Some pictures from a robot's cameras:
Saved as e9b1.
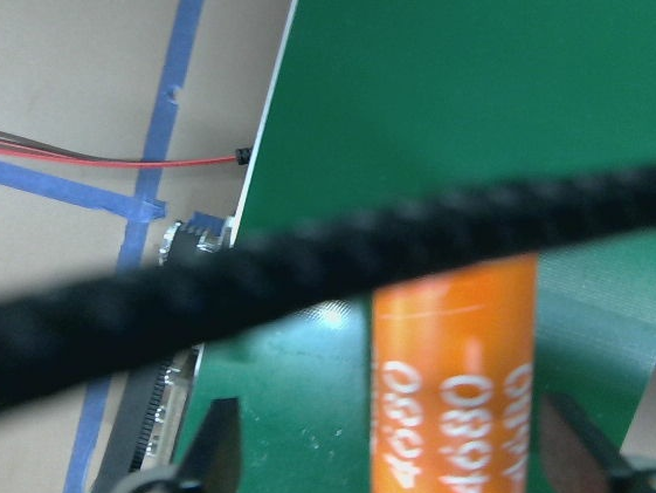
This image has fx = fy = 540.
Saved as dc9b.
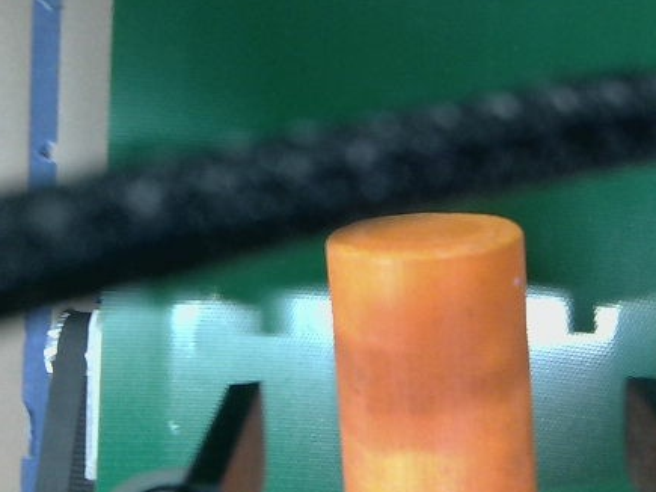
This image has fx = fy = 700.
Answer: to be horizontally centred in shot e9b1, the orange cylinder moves left.
